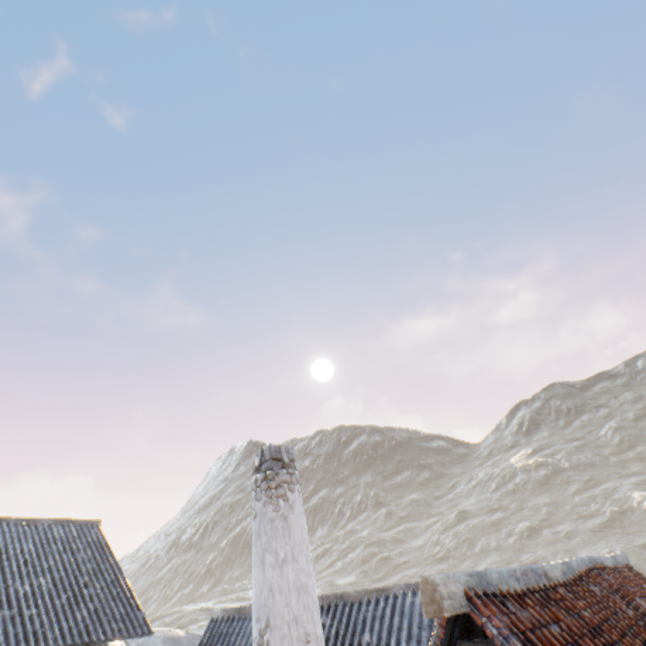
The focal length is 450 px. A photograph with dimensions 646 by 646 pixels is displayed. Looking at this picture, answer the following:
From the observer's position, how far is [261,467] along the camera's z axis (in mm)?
7290

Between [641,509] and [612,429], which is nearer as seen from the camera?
[641,509]

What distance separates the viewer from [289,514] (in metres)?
6.73

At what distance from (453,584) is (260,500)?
10.1 ft

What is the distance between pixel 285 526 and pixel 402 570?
60636 mm

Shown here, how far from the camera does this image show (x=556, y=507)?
63517 mm

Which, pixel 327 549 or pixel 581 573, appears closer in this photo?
pixel 581 573

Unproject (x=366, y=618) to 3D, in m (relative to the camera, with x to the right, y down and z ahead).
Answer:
(0.68, 5.12, 8.33)

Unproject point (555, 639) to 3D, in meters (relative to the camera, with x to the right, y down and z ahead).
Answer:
(2.33, 3.23, 5.09)

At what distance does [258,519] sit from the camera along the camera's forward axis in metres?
6.73

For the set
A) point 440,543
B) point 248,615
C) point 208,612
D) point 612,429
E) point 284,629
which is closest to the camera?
point 284,629

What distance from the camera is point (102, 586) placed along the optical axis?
11866 millimetres

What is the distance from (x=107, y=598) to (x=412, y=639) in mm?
8212

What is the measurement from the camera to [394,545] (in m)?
69.2

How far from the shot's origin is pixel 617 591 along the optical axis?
308 inches

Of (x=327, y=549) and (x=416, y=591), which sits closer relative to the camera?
(x=416, y=591)

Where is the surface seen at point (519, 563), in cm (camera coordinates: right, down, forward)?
(2002, 2486, 5074)

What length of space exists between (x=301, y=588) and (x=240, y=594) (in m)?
67.0

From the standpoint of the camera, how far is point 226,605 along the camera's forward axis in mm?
58420

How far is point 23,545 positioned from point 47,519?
143cm

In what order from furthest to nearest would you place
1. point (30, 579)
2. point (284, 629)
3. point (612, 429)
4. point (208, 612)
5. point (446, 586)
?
point (612, 429)
point (208, 612)
point (30, 579)
point (284, 629)
point (446, 586)

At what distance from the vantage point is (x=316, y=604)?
250 inches

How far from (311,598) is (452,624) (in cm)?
213
